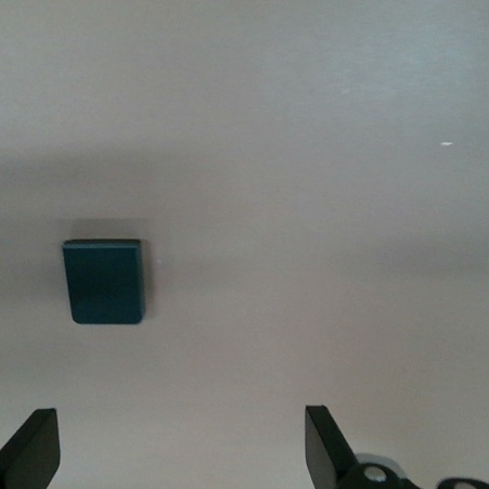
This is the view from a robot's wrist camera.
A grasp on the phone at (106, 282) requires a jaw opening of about 7.2 cm.
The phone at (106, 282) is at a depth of 39.3 cm.
